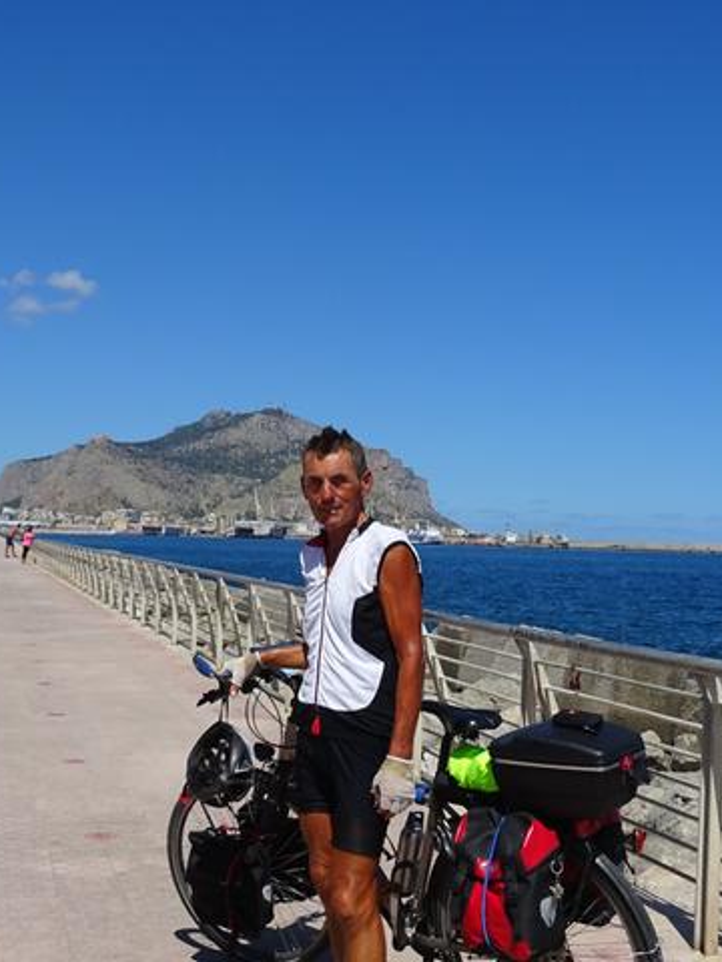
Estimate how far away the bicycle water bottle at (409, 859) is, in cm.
413.7
